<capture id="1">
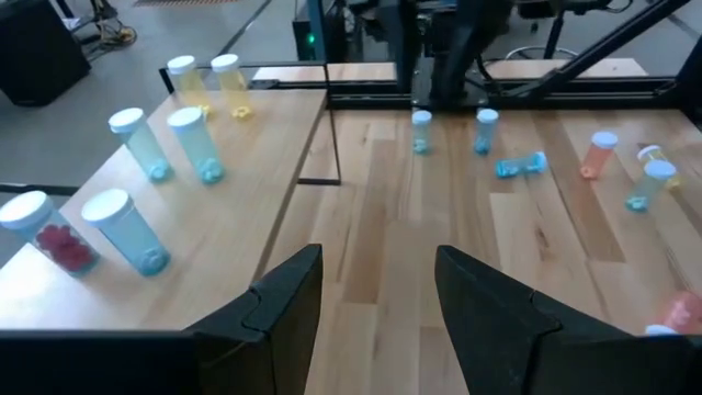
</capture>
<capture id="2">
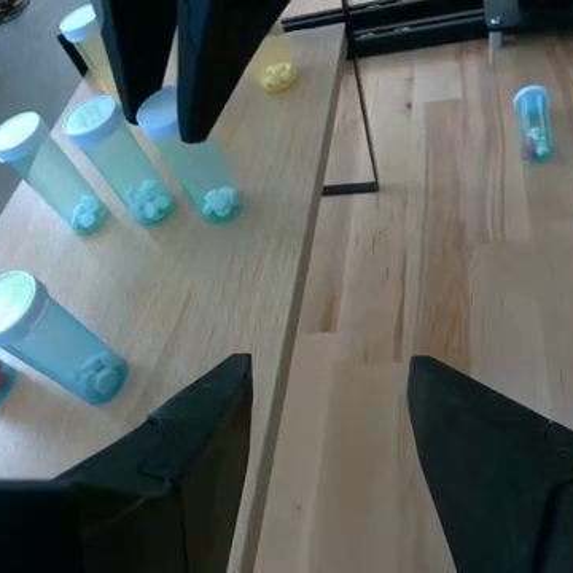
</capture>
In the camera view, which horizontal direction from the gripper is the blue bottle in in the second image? Left
